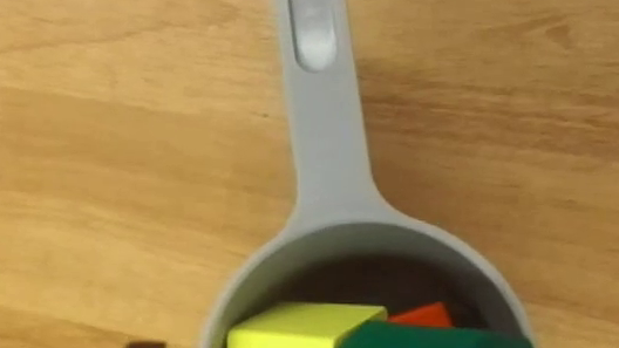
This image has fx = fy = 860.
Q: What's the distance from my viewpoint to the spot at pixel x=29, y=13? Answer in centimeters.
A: The depth is 30.9 centimeters.
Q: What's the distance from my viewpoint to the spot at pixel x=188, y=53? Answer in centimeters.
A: The depth is 29.8 centimeters.
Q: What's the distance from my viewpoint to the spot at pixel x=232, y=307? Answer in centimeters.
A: The depth is 22.1 centimeters.
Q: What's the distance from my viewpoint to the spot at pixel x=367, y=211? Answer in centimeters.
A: The depth is 21.9 centimeters.
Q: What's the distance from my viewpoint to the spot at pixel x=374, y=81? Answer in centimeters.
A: The depth is 28.8 centimeters.
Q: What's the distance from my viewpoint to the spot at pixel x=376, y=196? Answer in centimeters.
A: The depth is 22.0 centimeters.
